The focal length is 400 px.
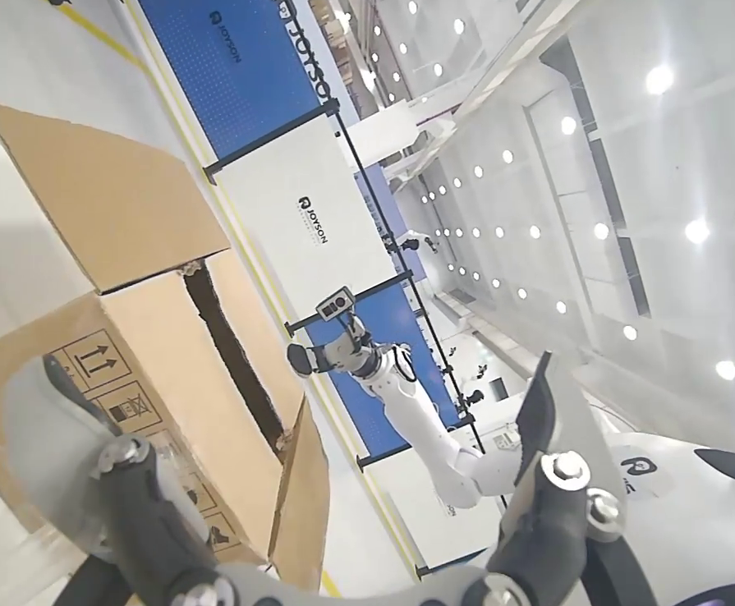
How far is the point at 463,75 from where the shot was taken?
20.079ft

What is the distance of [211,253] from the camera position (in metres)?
0.442

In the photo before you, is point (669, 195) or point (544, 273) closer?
point (669, 195)

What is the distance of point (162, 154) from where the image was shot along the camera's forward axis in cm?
40.2

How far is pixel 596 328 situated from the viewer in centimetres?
635.7

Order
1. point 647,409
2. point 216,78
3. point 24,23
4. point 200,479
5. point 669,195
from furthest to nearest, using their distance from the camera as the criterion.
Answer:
point 647,409 → point 669,195 → point 216,78 → point 24,23 → point 200,479

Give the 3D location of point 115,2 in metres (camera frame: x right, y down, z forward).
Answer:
(-1.879, -2.260, 2.914)

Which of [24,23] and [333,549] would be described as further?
[333,549]

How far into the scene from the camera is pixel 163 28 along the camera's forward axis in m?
2.982

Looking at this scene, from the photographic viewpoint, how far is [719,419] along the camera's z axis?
15.635 feet

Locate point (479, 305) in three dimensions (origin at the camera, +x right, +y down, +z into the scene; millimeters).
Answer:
(2241, 63, 8011)

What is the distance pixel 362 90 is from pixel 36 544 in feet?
27.018

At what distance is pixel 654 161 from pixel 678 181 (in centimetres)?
37.1

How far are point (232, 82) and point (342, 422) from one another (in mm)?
2899

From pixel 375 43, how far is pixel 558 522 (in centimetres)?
881.4

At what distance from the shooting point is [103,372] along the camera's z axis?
0.762ft

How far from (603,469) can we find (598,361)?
742.0 cm

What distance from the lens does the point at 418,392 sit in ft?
2.441

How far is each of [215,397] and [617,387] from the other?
23.440 ft

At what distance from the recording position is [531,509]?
2.87 inches

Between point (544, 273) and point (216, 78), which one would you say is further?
point (544, 273)

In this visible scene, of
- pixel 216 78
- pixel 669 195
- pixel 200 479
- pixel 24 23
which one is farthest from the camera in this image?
pixel 669 195

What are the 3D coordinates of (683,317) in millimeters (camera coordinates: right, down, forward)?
(3976, 170, 4928)
